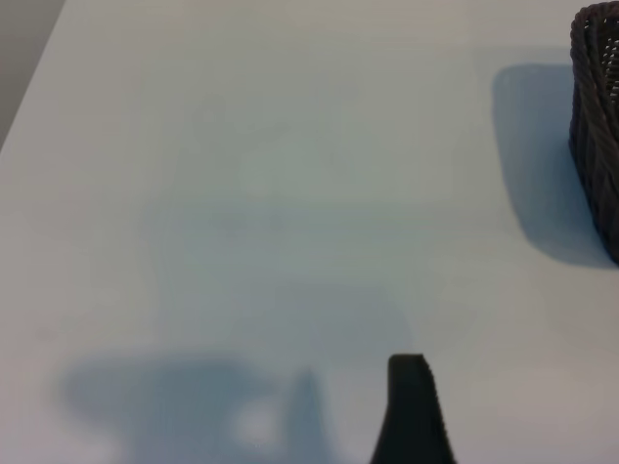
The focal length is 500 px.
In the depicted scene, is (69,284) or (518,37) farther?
(518,37)

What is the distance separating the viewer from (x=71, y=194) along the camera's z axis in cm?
39.5

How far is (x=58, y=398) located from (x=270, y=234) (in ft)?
0.56

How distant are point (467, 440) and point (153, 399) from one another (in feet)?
0.62

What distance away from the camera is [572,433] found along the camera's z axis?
1.001 feet

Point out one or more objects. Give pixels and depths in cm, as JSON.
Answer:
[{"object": "basket", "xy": [598, 124], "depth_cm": 34.0}]

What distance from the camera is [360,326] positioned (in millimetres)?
339

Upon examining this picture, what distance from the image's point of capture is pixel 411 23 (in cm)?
52.3

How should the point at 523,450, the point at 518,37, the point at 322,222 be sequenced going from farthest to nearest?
the point at 518,37 → the point at 322,222 → the point at 523,450

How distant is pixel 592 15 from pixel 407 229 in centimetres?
22.2

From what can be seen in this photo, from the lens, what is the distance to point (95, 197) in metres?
0.39

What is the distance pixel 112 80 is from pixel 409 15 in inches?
12.10

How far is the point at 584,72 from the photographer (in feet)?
1.19

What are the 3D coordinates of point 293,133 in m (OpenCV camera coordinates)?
(-0.013, -0.085, 0.435)

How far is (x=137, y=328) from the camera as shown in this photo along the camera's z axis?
33.6 centimetres

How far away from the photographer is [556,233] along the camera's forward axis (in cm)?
38.3

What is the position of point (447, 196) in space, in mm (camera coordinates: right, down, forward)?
(109, -28, 400)

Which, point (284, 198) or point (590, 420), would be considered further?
point (284, 198)
